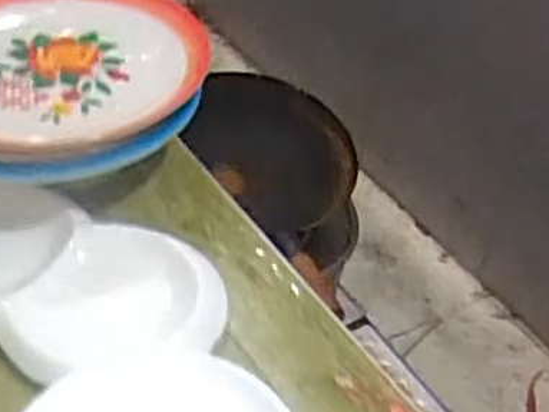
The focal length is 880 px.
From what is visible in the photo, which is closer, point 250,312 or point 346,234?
point 250,312

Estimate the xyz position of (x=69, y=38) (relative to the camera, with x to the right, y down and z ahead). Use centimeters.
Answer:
(-19.6, -15.9, 84.3)

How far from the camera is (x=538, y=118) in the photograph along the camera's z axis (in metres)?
1.586

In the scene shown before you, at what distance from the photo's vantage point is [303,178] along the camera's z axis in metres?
1.419

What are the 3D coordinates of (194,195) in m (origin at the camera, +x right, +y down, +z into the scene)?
(-0.073, -0.009, 0.796)

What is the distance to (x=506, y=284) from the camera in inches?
72.44

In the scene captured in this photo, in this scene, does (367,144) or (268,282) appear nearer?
(268,282)

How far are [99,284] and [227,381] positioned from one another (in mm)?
205

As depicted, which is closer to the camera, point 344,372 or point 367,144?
point 344,372

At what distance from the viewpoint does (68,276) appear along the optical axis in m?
0.674

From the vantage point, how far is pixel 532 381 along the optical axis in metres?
1.598

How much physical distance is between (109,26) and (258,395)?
482 millimetres

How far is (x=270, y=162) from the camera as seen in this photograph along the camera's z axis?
140.5 centimetres

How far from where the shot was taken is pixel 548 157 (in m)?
1.641

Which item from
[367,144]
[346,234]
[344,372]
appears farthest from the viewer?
[367,144]

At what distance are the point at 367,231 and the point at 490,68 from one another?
1.520ft

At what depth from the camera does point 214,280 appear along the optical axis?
682 mm

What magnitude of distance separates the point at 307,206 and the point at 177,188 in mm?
637

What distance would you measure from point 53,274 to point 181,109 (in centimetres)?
17.5

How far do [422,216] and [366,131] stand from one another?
0.219 metres

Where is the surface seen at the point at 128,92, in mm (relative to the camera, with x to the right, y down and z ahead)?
(-129, -99, 779)

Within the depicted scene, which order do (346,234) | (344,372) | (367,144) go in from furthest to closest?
1. (367,144)
2. (346,234)
3. (344,372)

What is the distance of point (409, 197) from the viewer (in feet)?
6.372
